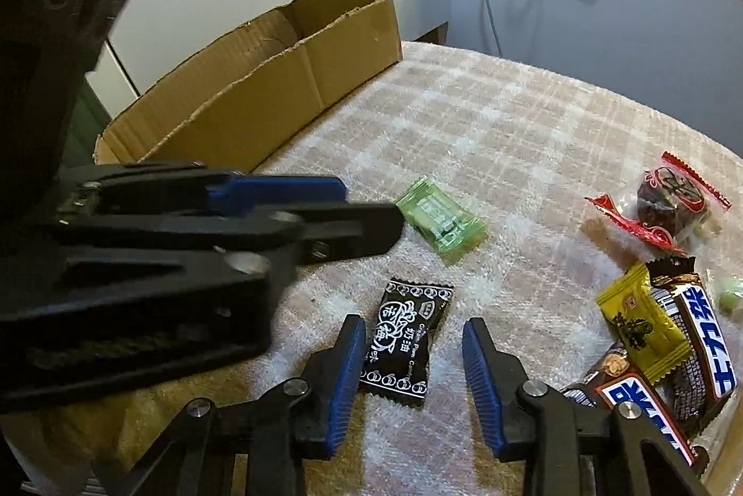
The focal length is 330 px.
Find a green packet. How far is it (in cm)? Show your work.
Location: (448, 227)
Edges: (421, 234), (457, 203)
Apparent span = sqrt((457 - 421)^2 + (234 - 203)^2) = 48 px
Physical span ≈ 2.3 cm
Depth = focal length * physical span / apparent span = 330 * 2.3 / 48 = 15.8 cm
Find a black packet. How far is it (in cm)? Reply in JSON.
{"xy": [395, 371], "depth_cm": 11.4}
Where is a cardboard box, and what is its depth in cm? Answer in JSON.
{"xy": [253, 87], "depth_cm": 16.3}
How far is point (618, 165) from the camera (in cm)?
16.3
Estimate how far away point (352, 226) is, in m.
0.098
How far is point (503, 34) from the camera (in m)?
0.584
